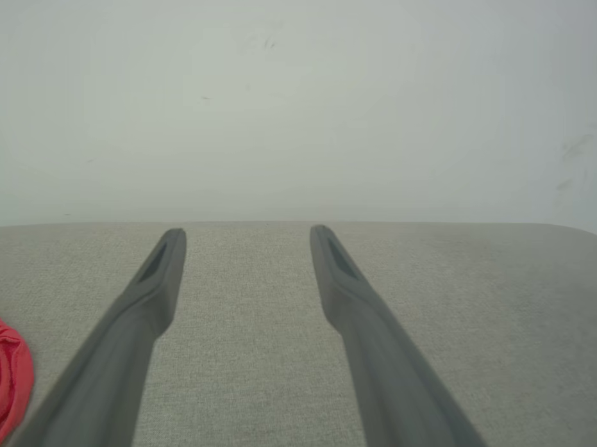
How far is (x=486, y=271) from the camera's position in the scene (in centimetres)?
42.0

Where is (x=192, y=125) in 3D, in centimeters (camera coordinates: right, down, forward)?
(-18.8, -17.3, 53.9)

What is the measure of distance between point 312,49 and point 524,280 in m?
0.459

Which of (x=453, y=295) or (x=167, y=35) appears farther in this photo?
(x=167, y=35)

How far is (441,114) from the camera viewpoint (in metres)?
0.641

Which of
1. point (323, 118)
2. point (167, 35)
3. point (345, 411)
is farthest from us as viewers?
point (323, 118)

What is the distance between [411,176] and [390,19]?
301 millimetres

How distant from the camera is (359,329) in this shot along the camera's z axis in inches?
2.81

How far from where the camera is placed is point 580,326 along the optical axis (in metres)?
0.348

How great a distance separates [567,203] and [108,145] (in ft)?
3.491

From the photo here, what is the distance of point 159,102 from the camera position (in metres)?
0.509

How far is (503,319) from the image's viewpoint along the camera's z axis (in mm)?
340

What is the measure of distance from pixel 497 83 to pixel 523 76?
59 mm

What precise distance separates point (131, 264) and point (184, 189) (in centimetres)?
27.5

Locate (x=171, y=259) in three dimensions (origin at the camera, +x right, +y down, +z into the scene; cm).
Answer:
(-3.6, 1.0, 8.8)

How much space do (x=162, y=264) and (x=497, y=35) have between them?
744 mm

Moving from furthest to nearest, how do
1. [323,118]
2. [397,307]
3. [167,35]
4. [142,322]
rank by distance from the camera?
[323,118]
[167,35]
[397,307]
[142,322]

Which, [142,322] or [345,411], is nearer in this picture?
[142,322]

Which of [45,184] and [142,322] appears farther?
[45,184]

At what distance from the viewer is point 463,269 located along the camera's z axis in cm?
41.4

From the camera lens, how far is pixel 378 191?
68.9cm

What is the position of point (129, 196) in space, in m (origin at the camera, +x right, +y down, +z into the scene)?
(-0.321, -0.052, 0.570)

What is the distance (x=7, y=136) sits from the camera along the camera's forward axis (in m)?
0.474
